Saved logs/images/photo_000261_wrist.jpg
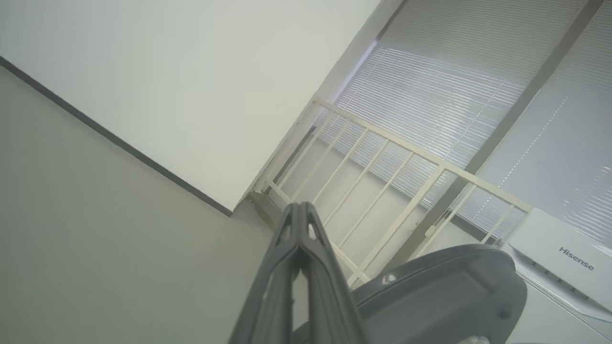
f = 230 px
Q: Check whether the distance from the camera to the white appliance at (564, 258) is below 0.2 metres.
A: nope
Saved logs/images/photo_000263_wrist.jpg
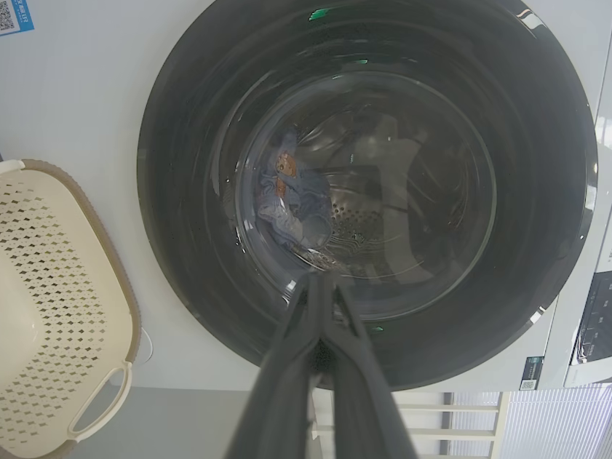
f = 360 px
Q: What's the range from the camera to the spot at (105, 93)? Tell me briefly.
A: 0.408 metres or so.
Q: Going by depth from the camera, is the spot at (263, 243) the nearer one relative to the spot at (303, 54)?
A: nope
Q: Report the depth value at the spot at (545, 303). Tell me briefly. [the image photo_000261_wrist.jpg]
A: 0.390 metres, roughly.
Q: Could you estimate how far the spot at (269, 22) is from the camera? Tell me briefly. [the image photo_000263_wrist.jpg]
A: Roughly 0.332 metres.
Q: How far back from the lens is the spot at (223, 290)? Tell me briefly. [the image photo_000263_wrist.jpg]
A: About 0.439 metres.
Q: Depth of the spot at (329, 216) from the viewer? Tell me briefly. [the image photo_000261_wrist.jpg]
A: Roughly 1.560 metres from the viewpoint.
